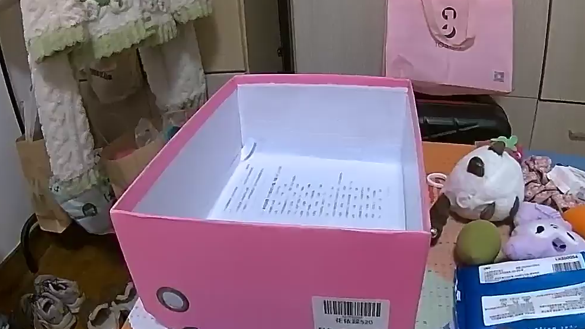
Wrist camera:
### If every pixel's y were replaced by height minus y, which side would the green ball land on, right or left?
right

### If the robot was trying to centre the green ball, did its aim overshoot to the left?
yes

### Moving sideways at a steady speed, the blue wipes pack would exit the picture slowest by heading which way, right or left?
left

